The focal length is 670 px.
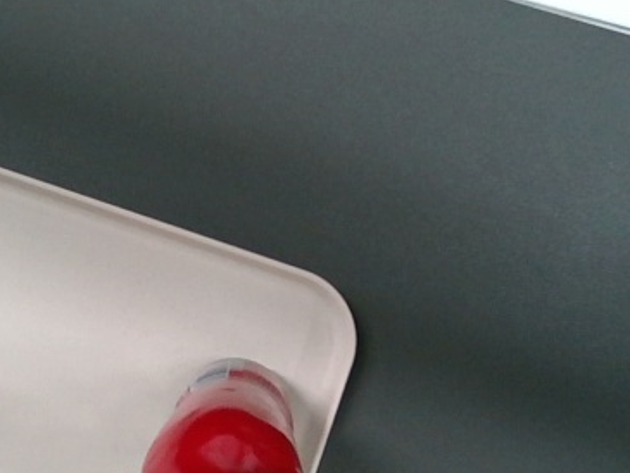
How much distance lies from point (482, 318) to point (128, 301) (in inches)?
6.97

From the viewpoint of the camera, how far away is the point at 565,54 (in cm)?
36.8

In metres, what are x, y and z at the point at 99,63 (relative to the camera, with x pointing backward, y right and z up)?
(-0.344, -0.113, 0.091)

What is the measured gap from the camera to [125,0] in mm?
351

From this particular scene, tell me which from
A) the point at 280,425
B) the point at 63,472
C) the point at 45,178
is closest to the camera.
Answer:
the point at 280,425

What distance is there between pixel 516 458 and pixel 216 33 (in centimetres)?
26.3

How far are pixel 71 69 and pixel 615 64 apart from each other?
0.28 metres

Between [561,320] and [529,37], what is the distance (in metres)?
0.15

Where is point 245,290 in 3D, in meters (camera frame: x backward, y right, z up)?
(-0.331, -0.035, -0.028)

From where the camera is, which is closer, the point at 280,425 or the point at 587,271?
the point at 280,425

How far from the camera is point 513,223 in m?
0.35

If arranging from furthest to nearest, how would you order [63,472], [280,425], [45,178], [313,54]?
[313,54]
[45,178]
[63,472]
[280,425]

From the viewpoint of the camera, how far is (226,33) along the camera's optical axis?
0.35 m

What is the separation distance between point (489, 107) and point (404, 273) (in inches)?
3.82

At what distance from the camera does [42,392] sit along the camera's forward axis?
0.31 metres

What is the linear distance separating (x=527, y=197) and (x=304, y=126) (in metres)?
0.12

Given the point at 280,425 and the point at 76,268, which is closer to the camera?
the point at 280,425

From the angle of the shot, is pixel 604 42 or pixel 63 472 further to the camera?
pixel 604 42

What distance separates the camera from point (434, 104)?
0.36m

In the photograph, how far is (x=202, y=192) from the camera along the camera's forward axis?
13.30 inches

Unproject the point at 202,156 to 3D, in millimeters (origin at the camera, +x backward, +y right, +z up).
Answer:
(-341, -58, 41)

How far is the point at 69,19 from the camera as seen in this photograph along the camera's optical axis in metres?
0.35

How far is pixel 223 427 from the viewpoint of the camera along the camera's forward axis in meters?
0.18
